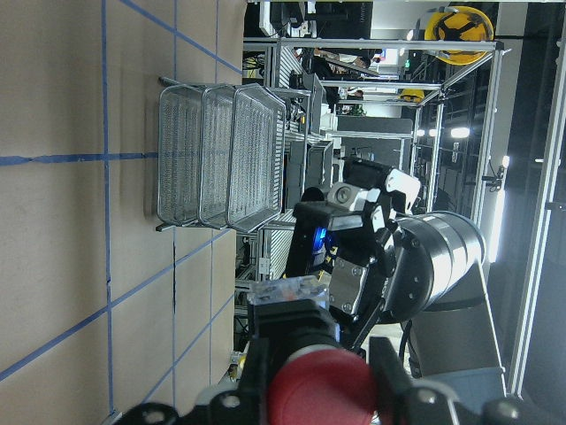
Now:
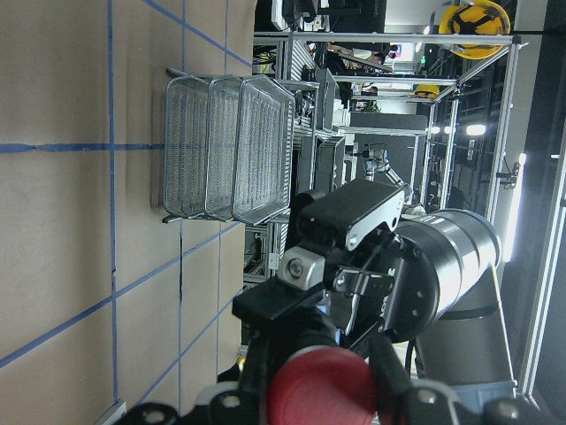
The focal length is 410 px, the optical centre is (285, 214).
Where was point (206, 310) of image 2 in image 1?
[199, 317]
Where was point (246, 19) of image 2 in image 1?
[236, 27]
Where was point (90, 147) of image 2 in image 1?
[85, 157]
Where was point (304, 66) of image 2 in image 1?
[292, 72]
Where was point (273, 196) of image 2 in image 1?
[266, 202]
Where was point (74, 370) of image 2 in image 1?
[71, 382]
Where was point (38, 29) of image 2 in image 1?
[34, 41]
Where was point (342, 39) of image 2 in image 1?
[329, 45]
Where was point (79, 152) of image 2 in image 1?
[74, 163]
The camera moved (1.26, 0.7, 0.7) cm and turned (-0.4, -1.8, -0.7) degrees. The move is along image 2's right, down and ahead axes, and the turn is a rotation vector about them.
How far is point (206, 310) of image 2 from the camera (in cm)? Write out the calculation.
In image 1: (199, 317)
Lens distortion: small
Without the rotation = (199, 317) rotated by (0.4, 1.8, 0.7) degrees = (211, 312)
Parallax in x = 211 - 206 = 5 px, too small to triangulate
Estimated depth ~ 107.9 cm
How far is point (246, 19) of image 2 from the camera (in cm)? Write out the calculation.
In image 1: (236, 27)
Lens distortion: small
Without the rotation = (236, 27) rotated by (0.4, 1.8, 0.7) degrees = (251, 24)
Parallax in x = 251 - 246 = 5 px, too small to triangulate
Estimated depth ~ 115.1 cm
